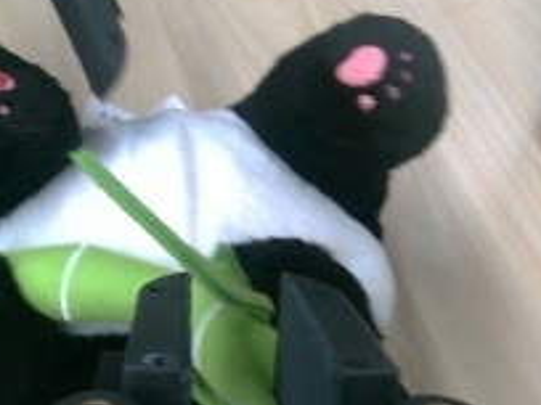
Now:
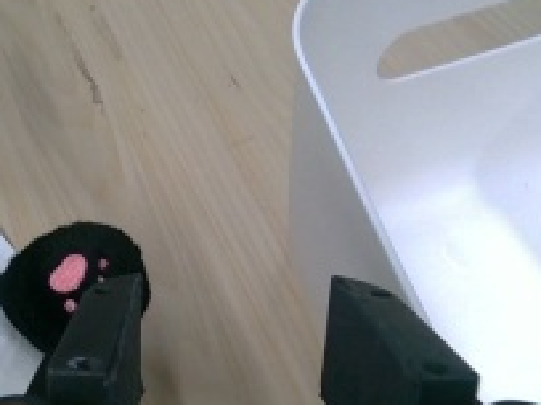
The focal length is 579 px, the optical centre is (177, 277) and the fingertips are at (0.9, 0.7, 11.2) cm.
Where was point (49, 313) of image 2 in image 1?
[336, 113]
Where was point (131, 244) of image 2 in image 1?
[430, 42]
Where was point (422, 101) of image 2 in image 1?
out of view
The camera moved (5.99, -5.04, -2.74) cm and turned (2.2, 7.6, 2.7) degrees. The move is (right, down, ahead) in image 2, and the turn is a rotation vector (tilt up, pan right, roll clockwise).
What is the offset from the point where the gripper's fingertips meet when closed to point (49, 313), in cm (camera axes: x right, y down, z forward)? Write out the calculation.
Same point in image 1: (336, 113)
Lens distortion: small
Without the rotation = (336, 113) rotated by (-2.2, -7.6, -2.7) degrees = (248, 135)
Disparity in x = 248 − 49 = 199 px
Pixels from centre = 248 − 177 = 71 px
Depth = (focal length × move right − pixels from centre × move ahead) / disparity = (579 × 5.99 − 71 × (-2.74)) / 199 = (3468.21 − (-194.54)) / 199 = 3662.75 / 199 = 18.4 cm
Right of the camera = (x − centre x) × depth / focal length = (49 − 177) × 18.4 / 579 = -4.1 cm
Down from the camera = (y − centre y) × depth / focal length = (313 − 277) × 18.4 / 579 = 1.1 cm
From the fingertips = (right, down, depth) − fingertips = (-4.1, 1.1, 18.4) − (0.9, 0.7, 11.2) = (-5.0, 0.4, 7.2) cm
Between the fingers? no
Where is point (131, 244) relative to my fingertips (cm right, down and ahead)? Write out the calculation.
Same point in image 1: (430, 42)
Lens distortion: small
Without the rotation = (430, 42) rotated by (-2.2, -7.6, -2.7) degrees = (330, 68)
Disparity in x = 330 − 131 = 199 px
Pixels from centre = 330 − 177 = 153 px
Depth = (focal length × move right − pixels from centre × move ahead) / disparity = (579 × 5.99 − 153 × (-2.74)) / 199 = (3468.21 − (-419.22)) / 199 = 3887.43 / 199 = 19.5 cm
Right of the camera = (x − centre x) × depth / focal length = (131 − 177) × 19.5 / 579 = -1.5 cm
Down from the camera = (y − centre y) × depth / focal length = (244 − 277) × 19.5 / 579 = -1.1 cm
From the fingertips = (right, down, depth) − fingertips = (-1.5, -1.1, 19.5) − (0.9, 0.7, 11.2) = (-2.4, -1.8, 8.3) cm
Between the fingers? no
